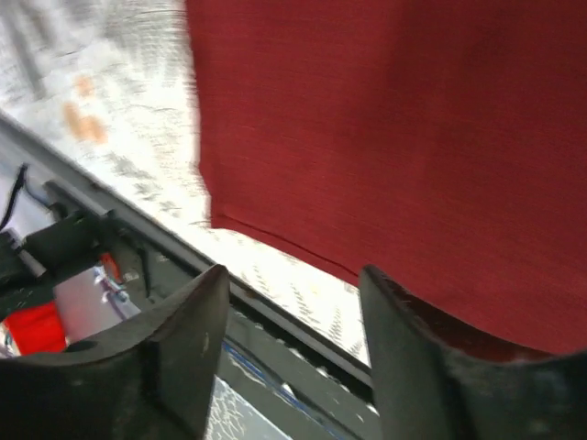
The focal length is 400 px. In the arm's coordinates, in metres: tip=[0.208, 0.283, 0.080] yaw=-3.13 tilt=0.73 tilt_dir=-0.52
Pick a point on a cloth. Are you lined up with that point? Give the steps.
Cloth: pixel (441, 137)
Spot straight below the gripper: (383, 202)
Gap right in the image ≈ 0.022 m
Gap up in the image ≈ 0.039 m
Image right, in the arm's axes = (cos(yaw), sin(yaw)) = (cos(-3.13), sin(-3.13)) = (-1.000, -0.012)
Image up, in the arm's axes = (-sin(yaw), cos(yaw)) = (0.012, -1.000)
Move = gap right × image right + gap up × image up = 0.022 × (-1.000, -0.012) + 0.039 × (0.012, -1.000) = (-0.022, -0.039) m
Goal = tip + move = (0.208, 0.283) + (-0.022, -0.039) = (0.186, 0.244) m
Distance to move = √((-0.022)² + (-0.039)²) = 0.045 m
Lined up (within 0.02 m)? 0.045 ≥ 0.02, so no
